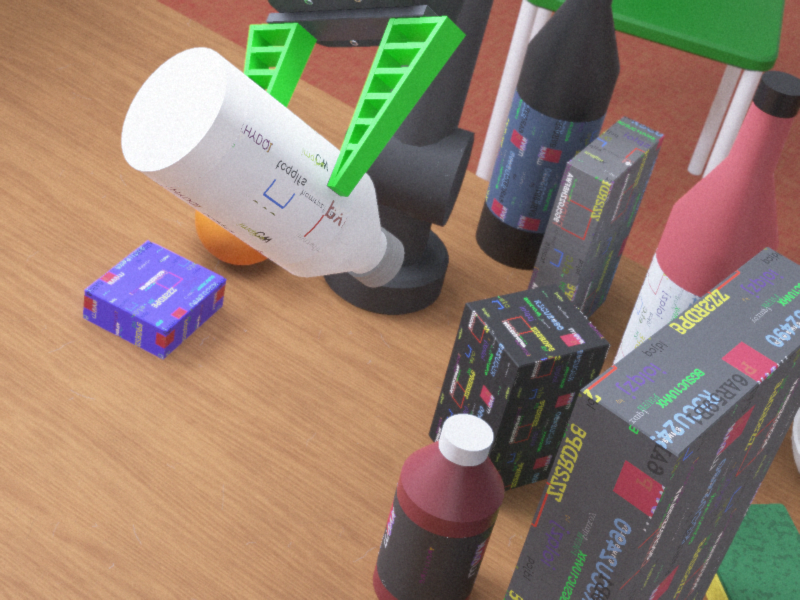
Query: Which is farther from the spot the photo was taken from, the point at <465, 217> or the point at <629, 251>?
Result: the point at <629, 251>
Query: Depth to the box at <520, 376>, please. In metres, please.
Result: ~0.916 m
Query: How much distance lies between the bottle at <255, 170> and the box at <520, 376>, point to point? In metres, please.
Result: ~0.329 m
